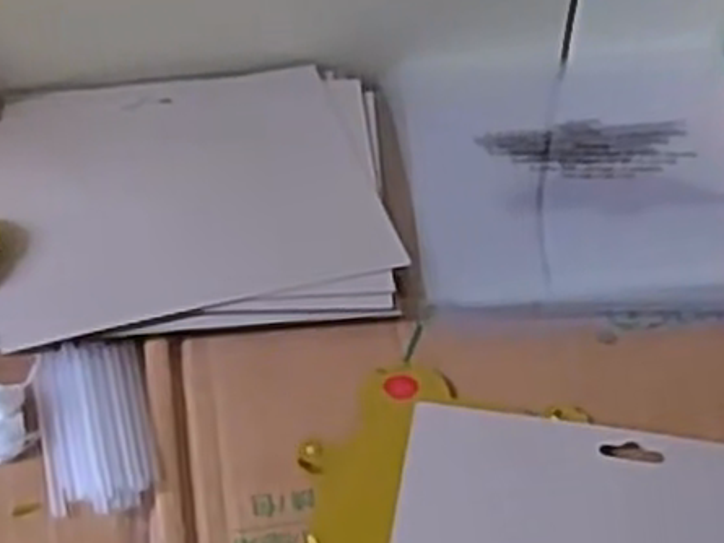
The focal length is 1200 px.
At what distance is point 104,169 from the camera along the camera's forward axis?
2.057ft

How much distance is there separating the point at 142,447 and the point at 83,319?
0.075m

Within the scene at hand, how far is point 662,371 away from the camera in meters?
0.556

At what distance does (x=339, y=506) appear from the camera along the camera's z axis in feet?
1.609

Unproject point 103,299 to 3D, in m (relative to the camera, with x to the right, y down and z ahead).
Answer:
(-0.120, 0.014, 0.563)

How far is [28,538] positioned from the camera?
48.6 centimetres

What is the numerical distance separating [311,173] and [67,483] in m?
0.211

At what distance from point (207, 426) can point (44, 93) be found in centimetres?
24.5

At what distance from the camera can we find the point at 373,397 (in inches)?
21.10

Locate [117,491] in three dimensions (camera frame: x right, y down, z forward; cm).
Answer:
(-10.1, 9.2, 49.7)

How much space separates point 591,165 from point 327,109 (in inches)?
5.76

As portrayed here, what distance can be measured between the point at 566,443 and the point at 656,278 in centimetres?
16.5

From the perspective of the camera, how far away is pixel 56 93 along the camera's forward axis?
674 millimetres

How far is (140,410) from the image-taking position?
52.8cm

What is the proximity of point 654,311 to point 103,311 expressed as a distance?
26.5 cm

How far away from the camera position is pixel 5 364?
0.541 meters

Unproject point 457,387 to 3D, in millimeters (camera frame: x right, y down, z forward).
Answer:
(44, 53, 543)

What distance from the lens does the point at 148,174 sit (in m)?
0.625
